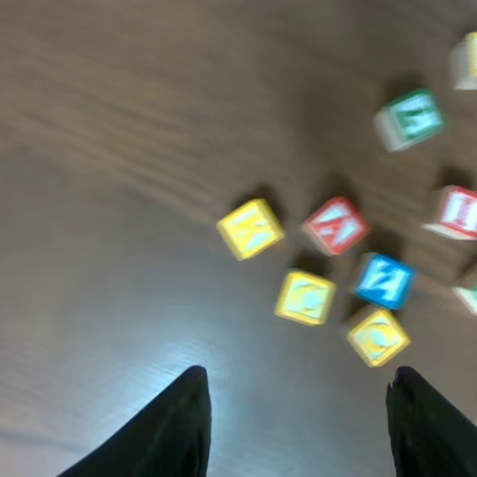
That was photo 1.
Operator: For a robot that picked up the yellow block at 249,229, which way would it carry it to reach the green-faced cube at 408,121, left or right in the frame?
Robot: right
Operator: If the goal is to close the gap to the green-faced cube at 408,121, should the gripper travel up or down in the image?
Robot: up
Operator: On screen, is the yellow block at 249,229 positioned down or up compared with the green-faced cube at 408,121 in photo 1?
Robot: down
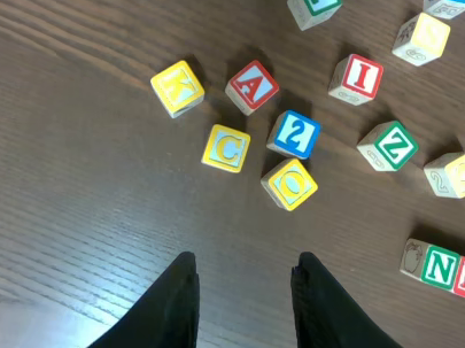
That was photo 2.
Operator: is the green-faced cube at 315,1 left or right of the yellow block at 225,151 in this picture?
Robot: right
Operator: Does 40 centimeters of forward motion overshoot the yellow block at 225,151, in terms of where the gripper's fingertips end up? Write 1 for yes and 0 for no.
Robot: 1
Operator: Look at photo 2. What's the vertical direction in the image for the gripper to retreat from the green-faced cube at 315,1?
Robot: down
